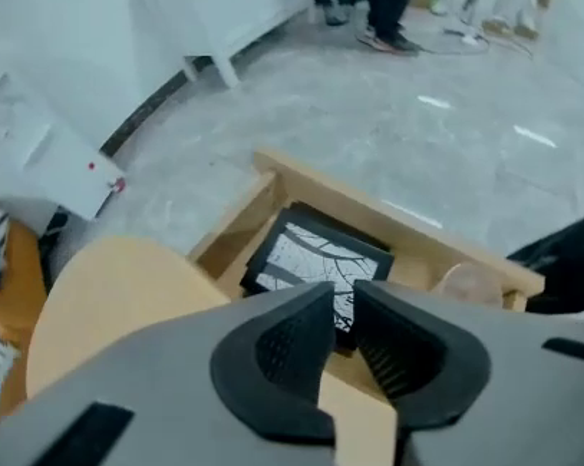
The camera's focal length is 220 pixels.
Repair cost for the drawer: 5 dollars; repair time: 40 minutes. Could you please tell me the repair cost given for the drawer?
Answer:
The repair cost given for the drawer is 5 dollars.
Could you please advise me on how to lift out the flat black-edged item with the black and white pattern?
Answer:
Grip it gently by its edge and lift it slowly, keeping clear of the wooden sides around it.
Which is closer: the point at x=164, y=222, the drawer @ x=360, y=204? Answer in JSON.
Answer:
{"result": "drawer @ x=360, y=204"}
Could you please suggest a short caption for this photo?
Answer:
Gripper above an open wooden drawer
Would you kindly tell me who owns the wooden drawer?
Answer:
I'm sorry, but the photo can't show who owns the drawer.
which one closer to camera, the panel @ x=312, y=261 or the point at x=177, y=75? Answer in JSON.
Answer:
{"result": "panel @ x=312, y=261"}
